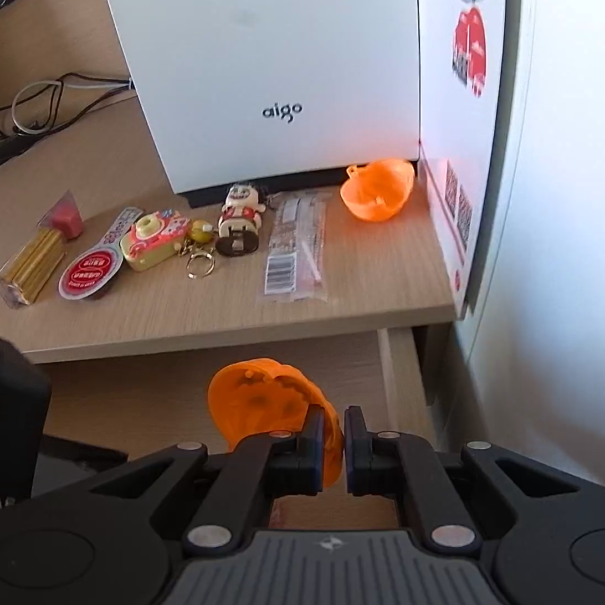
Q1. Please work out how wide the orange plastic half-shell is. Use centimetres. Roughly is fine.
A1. 6

